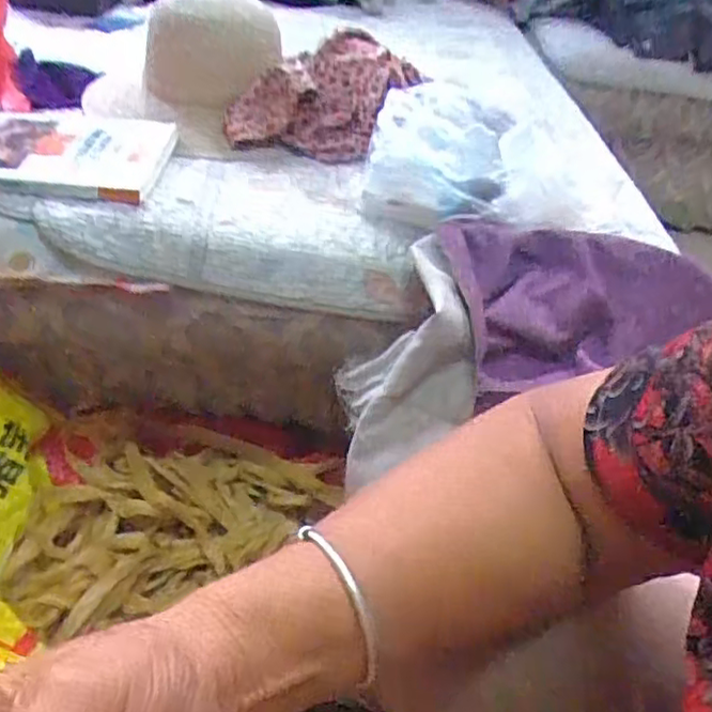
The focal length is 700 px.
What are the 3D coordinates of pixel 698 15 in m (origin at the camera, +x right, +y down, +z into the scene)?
(0.783, -0.778, 1.597)

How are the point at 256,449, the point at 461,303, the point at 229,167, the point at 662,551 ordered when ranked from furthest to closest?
1. the point at 256,449
2. the point at 229,167
3. the point at 461,303
4. the point at 662,551

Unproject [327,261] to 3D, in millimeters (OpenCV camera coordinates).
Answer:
(-29, -97, 714)

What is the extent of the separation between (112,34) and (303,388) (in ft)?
2.48

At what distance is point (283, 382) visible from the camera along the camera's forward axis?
932 mm

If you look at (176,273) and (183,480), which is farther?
(183,480)

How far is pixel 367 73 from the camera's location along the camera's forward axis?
882 millimetres

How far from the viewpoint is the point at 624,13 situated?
1373mm

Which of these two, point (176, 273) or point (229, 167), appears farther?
point (229, 167)

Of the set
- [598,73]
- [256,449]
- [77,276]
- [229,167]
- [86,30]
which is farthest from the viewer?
[598,73]

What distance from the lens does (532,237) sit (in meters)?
0.72

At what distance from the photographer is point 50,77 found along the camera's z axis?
954 mm

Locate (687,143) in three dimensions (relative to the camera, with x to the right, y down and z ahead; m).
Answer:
(0.757, -0.484, 1.594)

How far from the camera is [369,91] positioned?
0.89m

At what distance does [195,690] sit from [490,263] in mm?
547

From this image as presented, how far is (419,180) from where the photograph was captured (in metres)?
0.72

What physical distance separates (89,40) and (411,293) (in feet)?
2.95

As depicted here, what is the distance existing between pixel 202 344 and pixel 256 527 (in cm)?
25.0

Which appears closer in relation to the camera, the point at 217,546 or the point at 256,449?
the point at 217,546

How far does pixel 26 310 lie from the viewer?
74.0 centimetres

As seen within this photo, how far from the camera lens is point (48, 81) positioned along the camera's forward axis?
0.94m

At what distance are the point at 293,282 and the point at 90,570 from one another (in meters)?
0.39

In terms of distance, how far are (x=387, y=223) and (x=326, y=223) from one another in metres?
0.07
